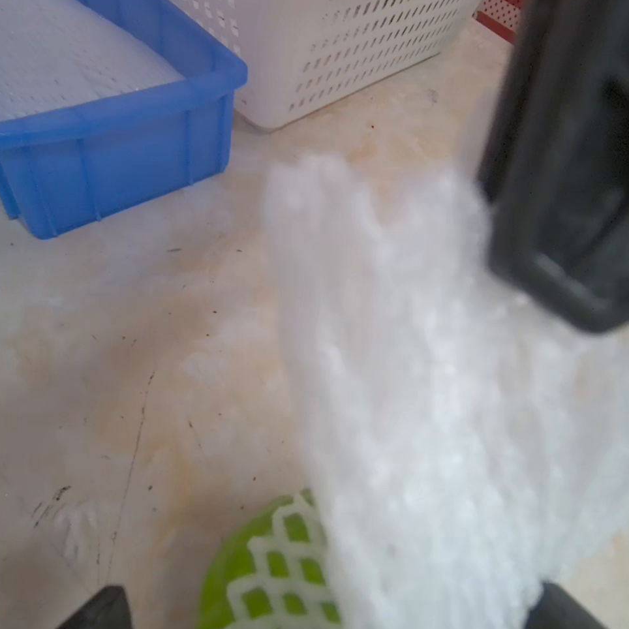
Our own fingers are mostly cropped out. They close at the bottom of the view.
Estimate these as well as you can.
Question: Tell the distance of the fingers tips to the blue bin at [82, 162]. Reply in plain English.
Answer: approx 20.7 centimeters

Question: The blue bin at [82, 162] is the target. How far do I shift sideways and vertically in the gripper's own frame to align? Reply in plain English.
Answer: Move 11.3 centimeters to the left and 7.3 centimeters up.

